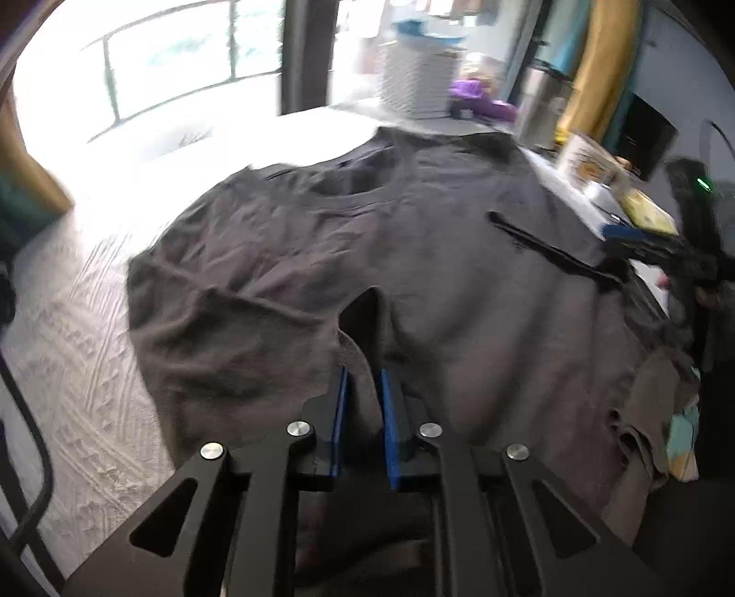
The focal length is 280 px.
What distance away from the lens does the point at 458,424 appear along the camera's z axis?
0.436 ft

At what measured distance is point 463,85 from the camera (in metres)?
0.372

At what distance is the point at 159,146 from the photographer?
1.068 metres

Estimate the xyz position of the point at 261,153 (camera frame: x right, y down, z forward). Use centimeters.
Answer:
(-11.3, -16.4, 26.1)

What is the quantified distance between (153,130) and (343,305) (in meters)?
1.688

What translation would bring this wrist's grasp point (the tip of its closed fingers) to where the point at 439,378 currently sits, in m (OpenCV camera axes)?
(0.041, 0.005, 0.017)

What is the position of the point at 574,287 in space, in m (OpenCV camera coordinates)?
(0.187, -0.015, 0.201)

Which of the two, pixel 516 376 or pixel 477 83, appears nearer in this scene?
pixel 516 376

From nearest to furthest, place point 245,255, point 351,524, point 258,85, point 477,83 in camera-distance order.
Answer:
point 351,524 < point 245,255 < point 477,83 < point 258,85

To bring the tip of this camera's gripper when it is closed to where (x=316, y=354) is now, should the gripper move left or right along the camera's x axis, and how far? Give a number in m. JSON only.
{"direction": "left", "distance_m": 0.025}

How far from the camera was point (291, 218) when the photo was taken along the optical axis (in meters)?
0.201

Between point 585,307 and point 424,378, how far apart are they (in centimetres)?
16.5

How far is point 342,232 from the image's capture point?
7.78 inches

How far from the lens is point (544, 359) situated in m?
0.161

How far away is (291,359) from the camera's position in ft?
0.461

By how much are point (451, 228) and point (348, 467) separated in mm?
190

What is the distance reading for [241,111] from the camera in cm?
126.6

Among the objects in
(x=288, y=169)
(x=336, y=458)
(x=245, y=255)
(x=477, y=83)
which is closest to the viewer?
(x=336, y=458)

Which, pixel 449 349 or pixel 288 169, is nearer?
pixel 449 349

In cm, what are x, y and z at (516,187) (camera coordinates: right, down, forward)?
(17.1, -13.3, 26.8)

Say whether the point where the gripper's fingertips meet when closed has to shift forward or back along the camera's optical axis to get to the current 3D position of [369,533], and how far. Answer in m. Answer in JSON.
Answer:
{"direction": "back", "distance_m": 0.034}

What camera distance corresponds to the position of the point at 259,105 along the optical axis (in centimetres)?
131.4

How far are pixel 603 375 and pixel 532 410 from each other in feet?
0.298

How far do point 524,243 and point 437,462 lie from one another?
0.225 meters

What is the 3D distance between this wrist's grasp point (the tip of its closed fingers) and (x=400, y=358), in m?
0.027

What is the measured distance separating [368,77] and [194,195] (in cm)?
200.7

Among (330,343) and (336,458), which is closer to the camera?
(336,458)
